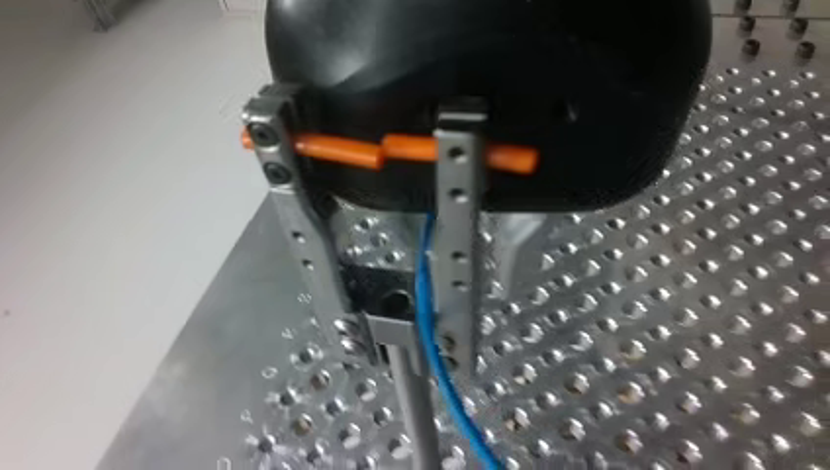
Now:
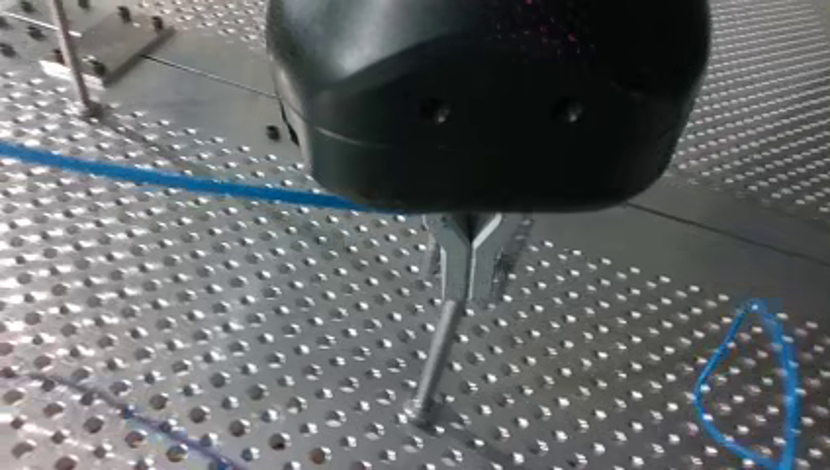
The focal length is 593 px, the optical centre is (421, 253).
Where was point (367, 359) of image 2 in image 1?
out of view
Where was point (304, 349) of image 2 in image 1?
out of view
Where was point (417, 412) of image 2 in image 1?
out of view
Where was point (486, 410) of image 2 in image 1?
out of view
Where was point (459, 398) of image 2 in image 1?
out of view
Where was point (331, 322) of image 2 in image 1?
out of view
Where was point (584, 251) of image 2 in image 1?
out of view
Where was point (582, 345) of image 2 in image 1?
out of view
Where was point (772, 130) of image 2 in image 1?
out of view
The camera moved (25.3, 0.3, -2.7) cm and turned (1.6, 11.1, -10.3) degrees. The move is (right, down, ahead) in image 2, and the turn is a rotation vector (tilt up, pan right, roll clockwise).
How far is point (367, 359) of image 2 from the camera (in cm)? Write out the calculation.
Match in image 1: out of view, so can't triangulate
Depth by eye ≈ 31.7 cm
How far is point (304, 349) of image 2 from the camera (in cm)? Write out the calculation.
Match in image 1: out of view, so can't triangulate
Depth by eye ≈ 31.7 cm
